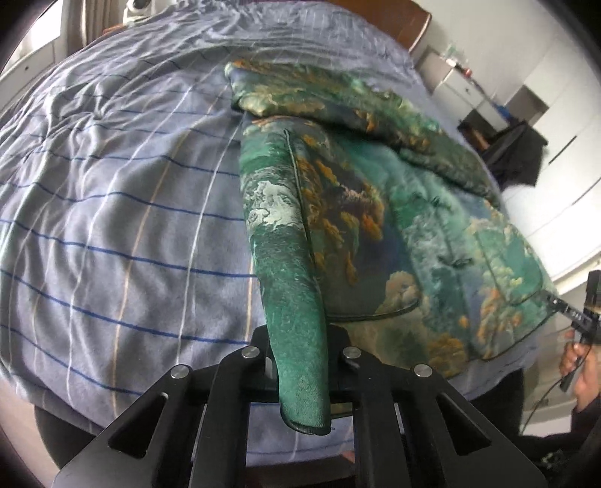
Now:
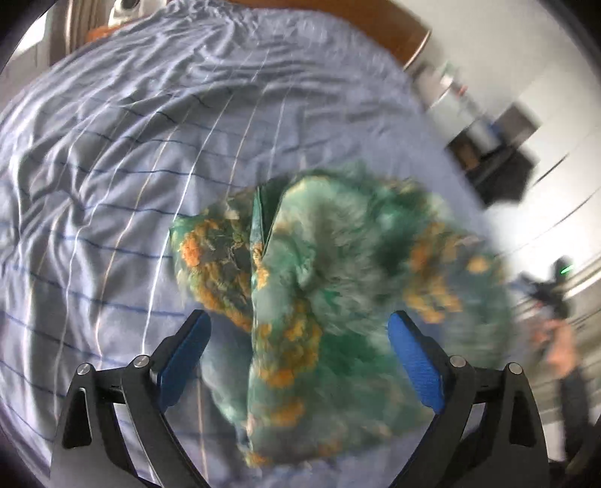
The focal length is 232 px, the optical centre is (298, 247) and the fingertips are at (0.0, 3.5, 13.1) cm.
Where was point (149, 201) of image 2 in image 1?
[153, 107]
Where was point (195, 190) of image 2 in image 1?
[189, 100]
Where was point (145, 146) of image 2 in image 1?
[156, 80]
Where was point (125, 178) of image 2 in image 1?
[138, 97]
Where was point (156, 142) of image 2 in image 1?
[165, 77]
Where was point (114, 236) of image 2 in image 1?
[122, 124]
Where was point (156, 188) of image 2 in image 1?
[160, 100]
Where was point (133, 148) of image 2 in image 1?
[147, 81]
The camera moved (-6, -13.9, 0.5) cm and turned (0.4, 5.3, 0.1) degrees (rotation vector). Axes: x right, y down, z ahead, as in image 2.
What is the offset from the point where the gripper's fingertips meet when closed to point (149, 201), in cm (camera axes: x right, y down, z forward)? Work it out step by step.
In image 1: (153, 107)
Lens distortion: too large to triangulate
Depth ~ 19.7 cm
Right of the camera ~ -15.2 cm
Down from the camera ~ -4.8 cm
Offset = (right, down, depth) - fingertips = (-15.2, -4.8, 19.7) - (0.0, 3.5, 13.1) = (-15.2, -8.3, 6.6) cm
Would the fingertips close on that exact spot? no
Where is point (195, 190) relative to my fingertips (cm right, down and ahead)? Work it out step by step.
In image 1: (189, 100)
Lens distortion: too large to triangulate
Depth ~ 22.4 cm
Right of the camera ~ -11.0 cm
Down from the camera ~ -6.1 cm
Offset = (right, down, depth) - fingertips = (-11.0, -6.1, 22.4) - (0.0, 3.5, 13.1) = (-11.0, -9.6, 9.3) cm
Would the fingertips close on that exact spot? no
